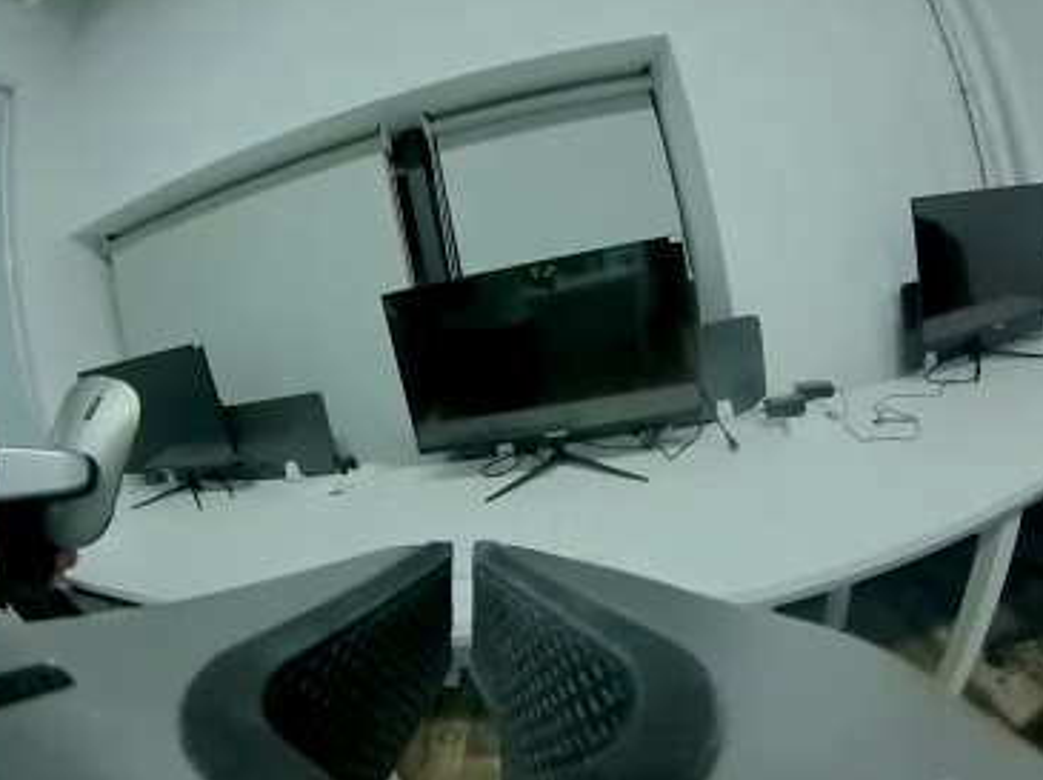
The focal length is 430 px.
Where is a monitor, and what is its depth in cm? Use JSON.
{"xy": [564, 350], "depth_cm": 84.2}
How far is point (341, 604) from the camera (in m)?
0.073
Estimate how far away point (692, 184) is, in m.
1.075
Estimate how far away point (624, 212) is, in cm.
120.6
